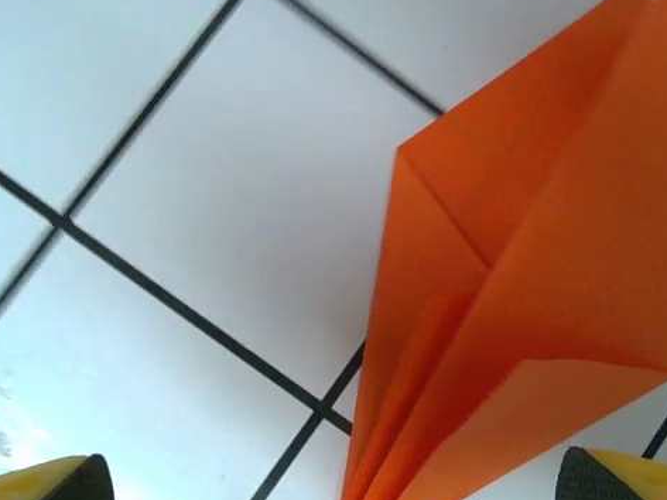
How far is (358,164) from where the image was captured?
18.1 cm

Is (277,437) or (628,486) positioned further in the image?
(277,437)

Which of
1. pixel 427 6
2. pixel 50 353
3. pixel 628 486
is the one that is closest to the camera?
pixel 628 486

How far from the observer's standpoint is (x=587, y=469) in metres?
0.083

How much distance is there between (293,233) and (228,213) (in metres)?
0.021

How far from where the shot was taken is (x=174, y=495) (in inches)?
6.60

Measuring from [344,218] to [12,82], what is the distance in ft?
0.364

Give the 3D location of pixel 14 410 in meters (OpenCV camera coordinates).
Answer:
(-0.097, 0.049, 0.164)

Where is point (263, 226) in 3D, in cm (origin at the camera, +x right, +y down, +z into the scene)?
(-2.2, -0.7, 17.7)

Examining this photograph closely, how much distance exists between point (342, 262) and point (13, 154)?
10.7 cm

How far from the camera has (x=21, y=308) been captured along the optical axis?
16.7 centimetres

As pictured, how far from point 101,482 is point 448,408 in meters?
0.108

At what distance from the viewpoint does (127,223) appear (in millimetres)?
172

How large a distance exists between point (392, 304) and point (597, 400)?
0.073m

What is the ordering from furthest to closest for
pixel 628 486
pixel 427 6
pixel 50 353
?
1. pixel 427 6
2. pixel 50 353
3. pixel 628 486

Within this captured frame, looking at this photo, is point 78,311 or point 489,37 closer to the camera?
point 78,311

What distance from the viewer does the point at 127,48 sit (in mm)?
176

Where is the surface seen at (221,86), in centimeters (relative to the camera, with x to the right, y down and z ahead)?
(-3.6, -5.1, 17.8)

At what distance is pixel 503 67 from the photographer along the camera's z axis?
0.620 ft

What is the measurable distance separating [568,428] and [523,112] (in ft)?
0.345

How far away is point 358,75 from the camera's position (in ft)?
0.602

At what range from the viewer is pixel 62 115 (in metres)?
0.172
